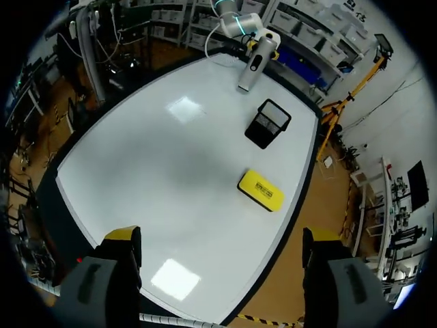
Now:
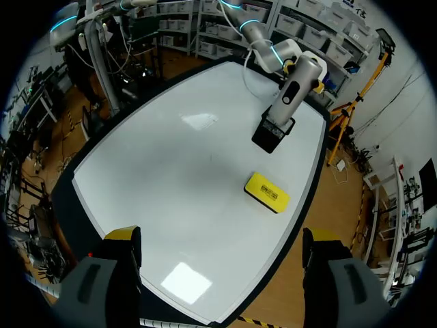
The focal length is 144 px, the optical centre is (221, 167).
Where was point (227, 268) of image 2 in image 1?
[222, 270]
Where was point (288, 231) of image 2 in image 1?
[282, 230]
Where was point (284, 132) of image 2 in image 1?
[280, 128]
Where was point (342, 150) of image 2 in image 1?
[330, 147]
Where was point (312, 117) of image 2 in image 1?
[305, 113]
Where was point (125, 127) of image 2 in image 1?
[110, 119]
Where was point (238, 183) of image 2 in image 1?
[231, 180]
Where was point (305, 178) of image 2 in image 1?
[298, 175]
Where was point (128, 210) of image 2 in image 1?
[114, 211]
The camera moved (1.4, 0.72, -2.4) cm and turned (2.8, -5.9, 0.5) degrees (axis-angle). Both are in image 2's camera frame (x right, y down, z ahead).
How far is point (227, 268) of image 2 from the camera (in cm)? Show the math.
In image 1: (222, 270)
Lens distortion: too large to triangulate
Estimated depth ≈ 25.4 cm
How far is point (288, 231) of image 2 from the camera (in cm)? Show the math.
In image 1: (282, 230)
Lens distortion: too large to triangulate
Estimated depth ≈ 30.6 cm
